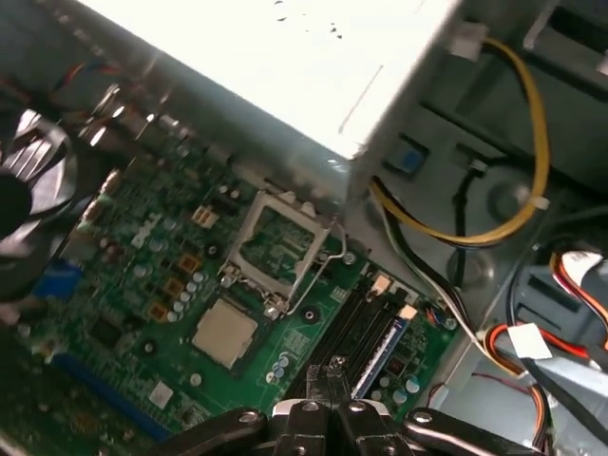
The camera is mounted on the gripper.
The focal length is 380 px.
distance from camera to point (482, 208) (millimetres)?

243 millimetres

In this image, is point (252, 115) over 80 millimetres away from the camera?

Yes

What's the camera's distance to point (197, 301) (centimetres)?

24.0 centimetres

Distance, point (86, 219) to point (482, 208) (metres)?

0.261 metres

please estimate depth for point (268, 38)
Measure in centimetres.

10.5 centimetres

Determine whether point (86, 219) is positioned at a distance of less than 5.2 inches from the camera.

No

